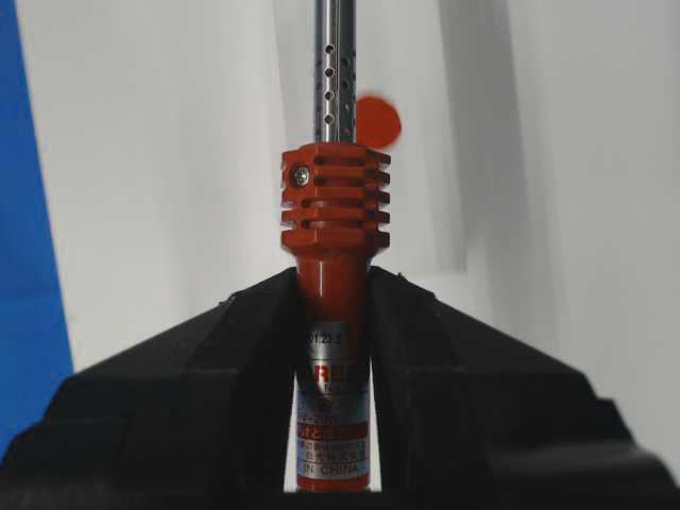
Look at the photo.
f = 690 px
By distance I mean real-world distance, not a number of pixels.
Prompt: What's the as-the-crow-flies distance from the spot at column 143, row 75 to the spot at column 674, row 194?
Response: 18.6cm

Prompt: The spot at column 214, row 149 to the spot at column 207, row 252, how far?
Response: 3.5cm

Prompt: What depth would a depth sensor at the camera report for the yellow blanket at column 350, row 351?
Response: I can't find the yellow blanket in this picture.

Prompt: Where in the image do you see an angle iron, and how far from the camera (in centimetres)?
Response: I don't see the angle iron anywhere in the frame.

